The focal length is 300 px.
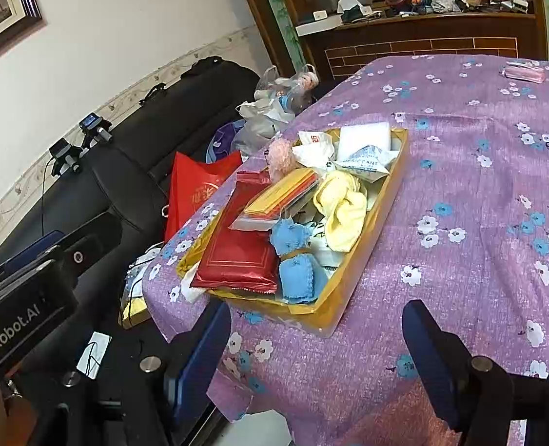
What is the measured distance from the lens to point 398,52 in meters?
1.137

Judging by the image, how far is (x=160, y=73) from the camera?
1357 mm

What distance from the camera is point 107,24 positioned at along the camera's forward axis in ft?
3.544

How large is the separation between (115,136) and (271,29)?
3.553 ft

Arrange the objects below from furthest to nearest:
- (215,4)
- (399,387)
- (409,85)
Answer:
1. (215,4)
2. (409,85)
3. (399,387)

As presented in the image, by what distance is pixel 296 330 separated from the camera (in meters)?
0.249

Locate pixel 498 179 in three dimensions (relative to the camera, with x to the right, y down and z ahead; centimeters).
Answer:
(25.9, -5.3, 27.9)

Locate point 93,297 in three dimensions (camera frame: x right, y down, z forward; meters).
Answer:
(-0.681, 0.269, 0.951)

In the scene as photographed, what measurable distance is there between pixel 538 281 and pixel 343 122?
1.313ft

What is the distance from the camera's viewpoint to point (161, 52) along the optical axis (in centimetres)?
133.6

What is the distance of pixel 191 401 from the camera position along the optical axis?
74 millimetres

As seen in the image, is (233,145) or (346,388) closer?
(346,388)

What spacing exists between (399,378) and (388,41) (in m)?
1.416

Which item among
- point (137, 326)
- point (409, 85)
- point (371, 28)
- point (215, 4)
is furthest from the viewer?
point (215, 4)

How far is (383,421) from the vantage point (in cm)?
16.1

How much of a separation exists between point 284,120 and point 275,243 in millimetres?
1052

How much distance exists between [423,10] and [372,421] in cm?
143.5

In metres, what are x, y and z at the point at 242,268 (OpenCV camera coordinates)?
(-0.029, 0.040, 0.265)

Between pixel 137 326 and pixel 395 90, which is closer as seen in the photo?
pixel 395 90

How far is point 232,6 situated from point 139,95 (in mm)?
894

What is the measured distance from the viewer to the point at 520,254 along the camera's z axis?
19.0cm

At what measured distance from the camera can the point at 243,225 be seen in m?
0.283

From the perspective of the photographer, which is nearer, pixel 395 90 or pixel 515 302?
pixel 515 302
